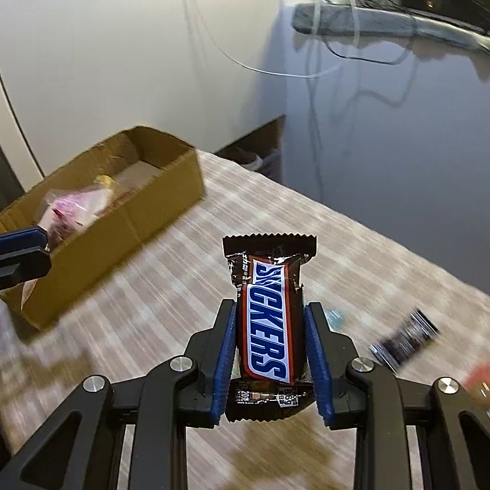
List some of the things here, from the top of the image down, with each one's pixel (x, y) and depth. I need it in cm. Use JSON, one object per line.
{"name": "light blue wrapped candy", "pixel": [335, 319], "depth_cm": 21.6}
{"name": "black candy wrapper", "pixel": [273, 383], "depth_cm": 10.3}

